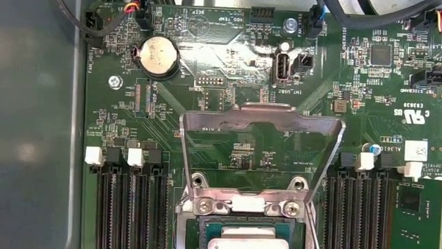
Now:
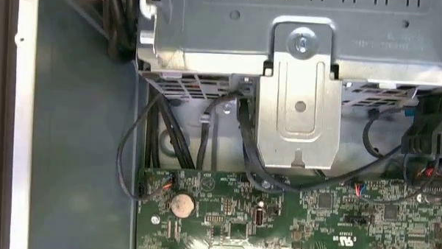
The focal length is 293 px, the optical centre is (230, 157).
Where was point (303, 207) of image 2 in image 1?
[347, 63]
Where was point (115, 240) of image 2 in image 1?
[35, 77]
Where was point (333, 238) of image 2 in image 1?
[394, 112]
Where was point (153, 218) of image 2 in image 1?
[111, 79]
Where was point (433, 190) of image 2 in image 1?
out of view
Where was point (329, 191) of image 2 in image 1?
[387, 39]
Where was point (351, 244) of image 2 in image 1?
[421, 121]
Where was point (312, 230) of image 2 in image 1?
[363, 99]
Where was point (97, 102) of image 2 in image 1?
out of view
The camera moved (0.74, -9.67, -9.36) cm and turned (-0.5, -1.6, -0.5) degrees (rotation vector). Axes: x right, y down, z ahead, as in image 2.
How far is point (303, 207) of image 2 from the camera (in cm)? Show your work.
Match in image 1: (347, 63)
Lens distortion: small
Without the rotation = (347, 63) rotated by (0.5, 1.6, 0.5) degrees = (358, 60)
Disparity in y = 60 − 207 = -147 px
Pixels from centre = 60 − 157 = -97 px
Depth = (focal length × move down − pixels from centre × move ahead) ÷ disparity = (293 × (-9.67) − (-97) × (-9.36)) ÷ (-147) = (-2833.31 − 907.92) ÷ (-147) = -3741.23 ÷ (-147) = 25.5 cm
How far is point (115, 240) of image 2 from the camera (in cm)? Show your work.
Match in image 1: (35, 77)
Lens distortion: small
Without the rotation = (35, 77) rotated by (0.5, 1.6, 0.5) degrees = (47, 74)
Disparity in y = 74 − 240 = -166 px
Pixels from centre = 74 − 157 = -83 px
Depth = (focal length × move down − pixels from centre × move ahead) ÷ disparity = (293 × (-9.67) − (-83) × (-9.36)) ÷ (-166) = (-2833.31 − 776.88) ÷ (-166) = -3610.19 ÷ (-166) = 21.7 cm
